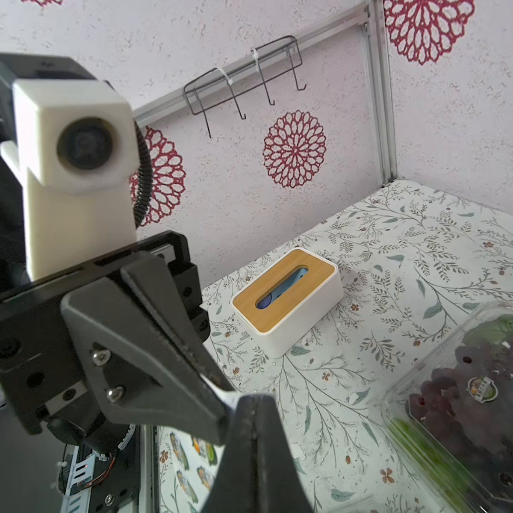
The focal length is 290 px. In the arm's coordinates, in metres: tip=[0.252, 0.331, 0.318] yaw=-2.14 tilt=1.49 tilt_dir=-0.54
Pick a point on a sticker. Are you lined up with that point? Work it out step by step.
Sticker: pixel (483, 390)
Going straight down, the gripper lands: below the picture
Error right in the picture ≈ 0.145 m
Error up in the picture ≈ 0.109 m
Picture right, in the arm's axes = (cos(yaw), sin(yaw)) = (cos(-2.14), sin(-2.14)) = (-0.539, -0.842)
Picture up, in the arm's axes = (-sin(yaw), cos(yaw)) = (0.842, -0.539)
Move = error right · picture right + error up · picture up = 0.145 · (-0.539, -0.842) + 0.109 · (0.842, -0.539) = (0.014, -0.181) m
Target = tip + move = (0.252, 0.331) + (0.014, -0.181) = (0.266, 0.150) m
Distance to move = √(0.014² + (-0.181)²) = 0.182 m
Lined up (within 0.02 m)? 0.182 ≥ 0.02, so no
